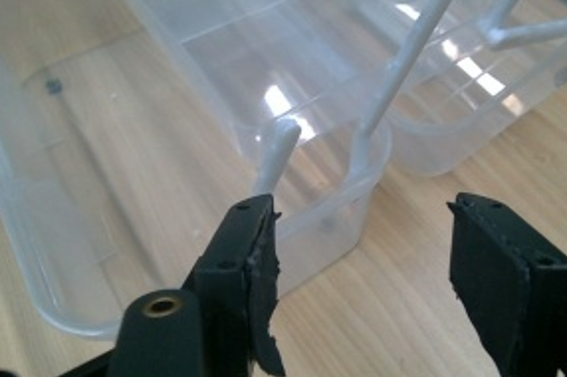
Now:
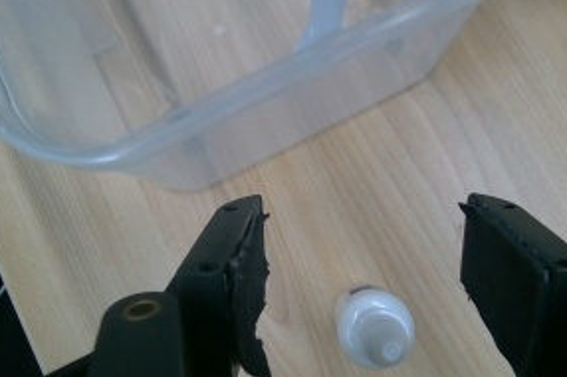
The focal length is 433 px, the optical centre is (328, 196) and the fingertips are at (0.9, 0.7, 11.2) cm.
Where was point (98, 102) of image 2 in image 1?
[102, 296]
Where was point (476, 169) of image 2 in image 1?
[406, 310]
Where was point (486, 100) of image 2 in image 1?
[404, 257]
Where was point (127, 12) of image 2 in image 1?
[127, 228]
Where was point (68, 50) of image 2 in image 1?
[80, 260]
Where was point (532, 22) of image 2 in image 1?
[427, 198]
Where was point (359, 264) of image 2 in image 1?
out of view
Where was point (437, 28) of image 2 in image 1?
[354, 208]
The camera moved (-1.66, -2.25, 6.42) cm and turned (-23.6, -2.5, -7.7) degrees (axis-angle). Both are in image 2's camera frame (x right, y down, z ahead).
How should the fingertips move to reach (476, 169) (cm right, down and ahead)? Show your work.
In image 1: (406, 310)
Lens distortion: small
Without the rotation = (406, 310) rotated by (23.6, 2.5, 7.7) degrees = (420, 140)
Parallax in x = 420 - 476 = -56 px
Pixels from centre = 420 - 328 = 92 px
Depth = (focal length * move right - pixels from centre * move ahead) / parallax = (433 * (-1.66) - 92 * 6.42) / (-56) = (-718.78 - 590.64) / (-56) = -1309.42 / (-56) = 23.4 cm
Right of the camera = (x - centre x) * depth / focal length = (476 - 328) * 23.4 / 433 = 8.0 cm
Down from the camera = (y - centre y) * depth / focal length = (169 - 196) * 23.4 / 433 = -1.5 cm
From the fingertips = (right, down, depth) - fingertips = (8.0, -1.5, 23.4) - (0.9, 0.7, 11.2) = (7.1, -2.2, 12.2) cm
Between the fingers? no
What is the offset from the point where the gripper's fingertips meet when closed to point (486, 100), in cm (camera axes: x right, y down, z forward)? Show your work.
In image 1: (404, 257)
Lens distortion: small
Without the rotation = (404, 257) rotated by (23.6, 2.5, 7.7) degrees = (429, 87)
Parallax in x = 429 - 486 = -57 px
Pixels from centre = 429 - 328 = 101 px
Depth = (focal length * move right - pixels from centre * move ahead) / parallax = (433 * (-1.66) - 101 * 6.42) / (-57) = (-718.78 - 648.42) / (-57) = -1367.2 / (-57) = 24.0 cm
Right of the camera = (x - centre x) * depth / focal length = (486 - 328) * 24.0 / 433 = 8.8 cm
Down from the camera = (y - centre y) * depth / focal length = (100 - 196) * 24.0 / 433 = -5.3 cm
From the fingertips = (right, down, depth) - fingertips = (8.8, -5.3, 24.0) - (0.9, 0.7, 11.2) = (7.9, -6.0, 12.8) cm
Between the fingers? no
